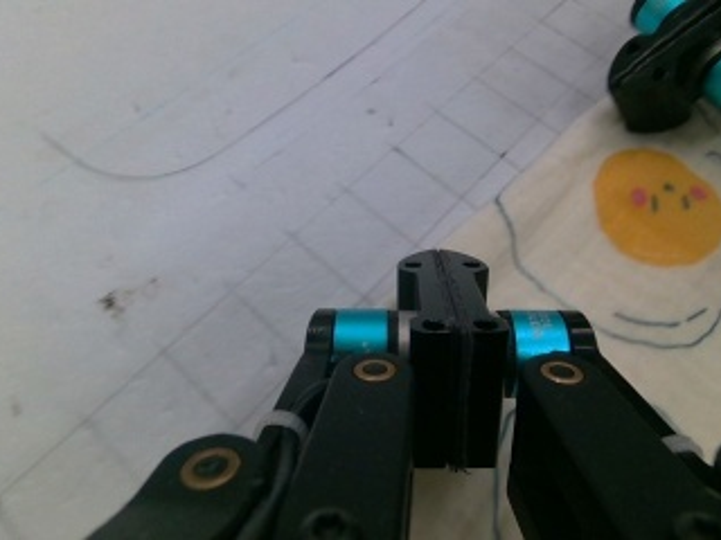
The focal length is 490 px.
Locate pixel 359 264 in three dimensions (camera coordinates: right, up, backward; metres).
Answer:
(0.000, 0.001, -0.123)

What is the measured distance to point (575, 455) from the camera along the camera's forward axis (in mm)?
52

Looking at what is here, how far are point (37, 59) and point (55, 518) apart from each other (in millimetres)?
127

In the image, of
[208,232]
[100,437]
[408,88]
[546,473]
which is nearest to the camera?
[546,473]

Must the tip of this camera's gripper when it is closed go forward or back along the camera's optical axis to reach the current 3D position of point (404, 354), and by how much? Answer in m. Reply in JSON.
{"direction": "back", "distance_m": 0.036}

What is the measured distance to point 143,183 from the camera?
0.430 feet

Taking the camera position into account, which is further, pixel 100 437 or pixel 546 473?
pixel 100 437

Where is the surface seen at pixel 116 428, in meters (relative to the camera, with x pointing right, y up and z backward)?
(-0.051, -0.033, -0.104)

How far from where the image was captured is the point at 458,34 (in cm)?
16.3

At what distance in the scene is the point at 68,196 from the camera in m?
0.129

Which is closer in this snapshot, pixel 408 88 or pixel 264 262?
pixel 264 262

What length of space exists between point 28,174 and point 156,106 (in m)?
0.037

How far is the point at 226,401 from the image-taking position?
0.107 metres

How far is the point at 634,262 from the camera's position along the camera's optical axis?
126 millimetres

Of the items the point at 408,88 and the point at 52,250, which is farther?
the point at 408,88

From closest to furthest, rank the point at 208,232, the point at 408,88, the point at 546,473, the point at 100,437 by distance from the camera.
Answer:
the point at 546,473 < the point at 100,437 < the point at 208,232 < the point at 408,88

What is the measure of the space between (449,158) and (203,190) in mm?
68

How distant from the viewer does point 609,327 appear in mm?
118

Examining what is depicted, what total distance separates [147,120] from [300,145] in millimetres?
44

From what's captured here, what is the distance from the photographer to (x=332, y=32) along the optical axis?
16.0cm

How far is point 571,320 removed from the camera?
0.077m

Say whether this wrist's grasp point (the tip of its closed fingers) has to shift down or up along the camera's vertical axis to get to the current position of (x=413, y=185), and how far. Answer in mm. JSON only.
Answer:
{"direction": "up", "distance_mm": 31}

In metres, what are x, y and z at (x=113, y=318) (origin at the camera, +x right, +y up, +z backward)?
(-0.056, -0.011, -0.115)

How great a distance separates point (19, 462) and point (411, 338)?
0.277 ft

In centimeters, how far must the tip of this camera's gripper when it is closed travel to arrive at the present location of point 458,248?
2.0

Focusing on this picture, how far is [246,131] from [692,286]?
0.129 metres

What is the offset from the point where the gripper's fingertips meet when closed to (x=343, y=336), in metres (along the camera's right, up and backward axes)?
(-0.019, -0.004, 0.031)
